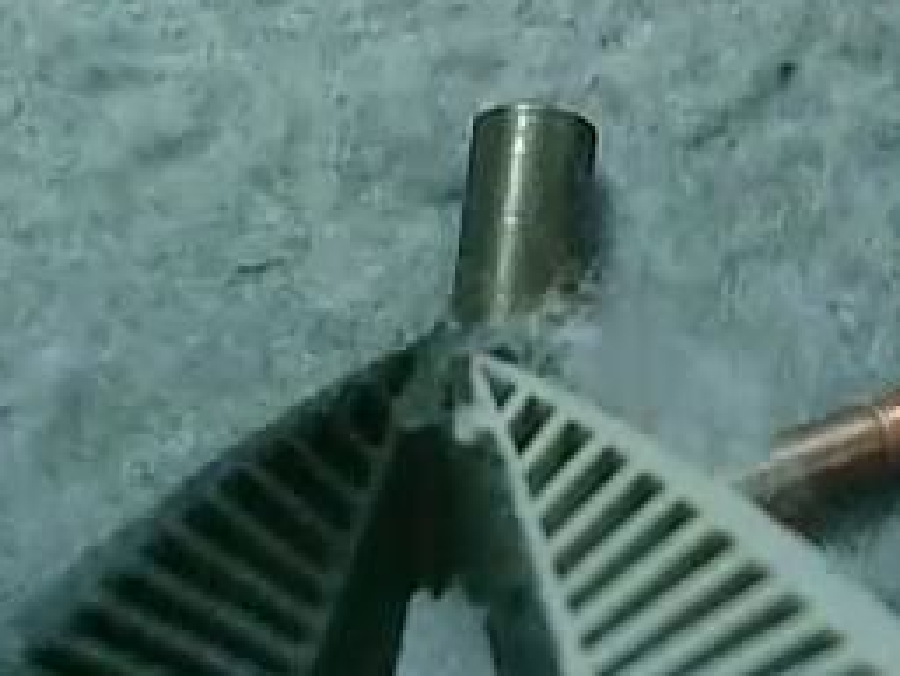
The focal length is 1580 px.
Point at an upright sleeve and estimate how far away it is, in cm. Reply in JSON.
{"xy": [530, 204], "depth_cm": 21.5}
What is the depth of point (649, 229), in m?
0.227
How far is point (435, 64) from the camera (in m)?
0.241
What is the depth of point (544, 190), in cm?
21.6
